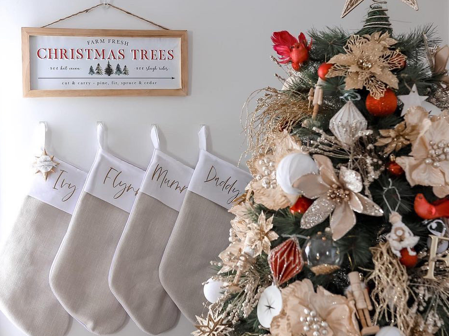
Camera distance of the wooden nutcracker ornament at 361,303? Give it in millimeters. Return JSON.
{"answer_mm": 1223}

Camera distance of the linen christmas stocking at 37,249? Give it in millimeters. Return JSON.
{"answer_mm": 1794}

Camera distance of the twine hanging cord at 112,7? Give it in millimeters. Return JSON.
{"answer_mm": 1819}

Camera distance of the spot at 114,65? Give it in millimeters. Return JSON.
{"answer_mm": 1826}

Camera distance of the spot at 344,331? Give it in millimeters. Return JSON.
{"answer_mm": 1222}

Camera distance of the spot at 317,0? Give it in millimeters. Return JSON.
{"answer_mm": 1942}

